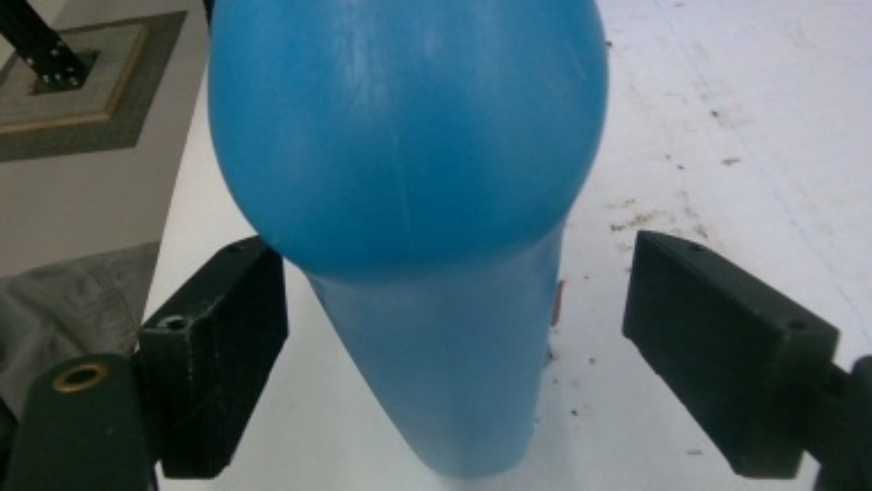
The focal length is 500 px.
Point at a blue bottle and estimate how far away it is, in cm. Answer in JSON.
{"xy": [409, 85], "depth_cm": 4.6}
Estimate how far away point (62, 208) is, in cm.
121.1
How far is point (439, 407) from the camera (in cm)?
10.0
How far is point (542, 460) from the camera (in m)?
0.178
